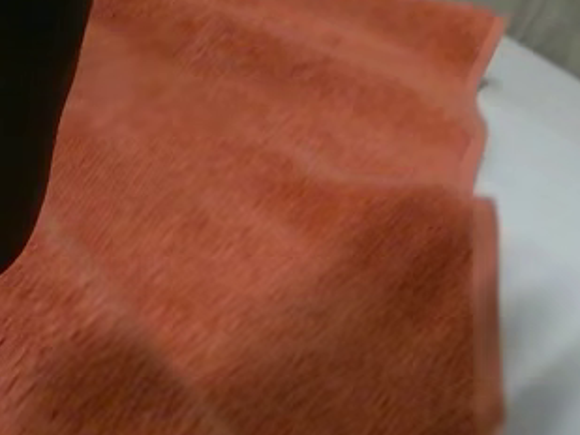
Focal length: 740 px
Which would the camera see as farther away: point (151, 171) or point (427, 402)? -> point (151, 171)
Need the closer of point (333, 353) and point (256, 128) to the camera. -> point (333, 353)
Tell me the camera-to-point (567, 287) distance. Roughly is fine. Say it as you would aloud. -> thirty centimetres
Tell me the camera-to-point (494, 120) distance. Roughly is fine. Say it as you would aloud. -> forty-five centimetres
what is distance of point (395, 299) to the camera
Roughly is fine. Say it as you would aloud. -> twenty-two centimetres
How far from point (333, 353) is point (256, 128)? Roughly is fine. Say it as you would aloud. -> thirteen centimetres
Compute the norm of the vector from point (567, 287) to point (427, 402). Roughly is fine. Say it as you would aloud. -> fourteen centimetres
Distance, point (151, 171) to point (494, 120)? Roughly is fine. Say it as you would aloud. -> twenty-six centimetres
